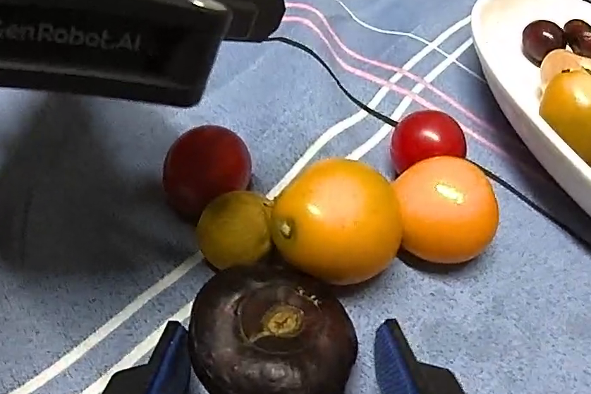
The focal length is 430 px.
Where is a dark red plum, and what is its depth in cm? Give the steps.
Pixel: (206, 169)
Edges: (165, 193), (244, 142)
Span in pixels = √((244 - 165)² + (193 - 142)²) = 94 px
Actual span ≈ 3.2 cm
Distance from the camera = focal length · actual span / span in pixels = 430 · 3.2 / 94 = 14.6 cm
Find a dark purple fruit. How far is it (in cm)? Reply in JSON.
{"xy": [273, 360], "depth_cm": 10.3}
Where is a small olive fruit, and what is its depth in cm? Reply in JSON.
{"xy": [235, 228], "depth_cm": 12.7}
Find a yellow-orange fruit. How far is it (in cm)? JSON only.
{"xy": [336, 219], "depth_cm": 11.1}
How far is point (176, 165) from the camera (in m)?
0.141
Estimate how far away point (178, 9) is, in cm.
6.5
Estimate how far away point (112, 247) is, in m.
0.144
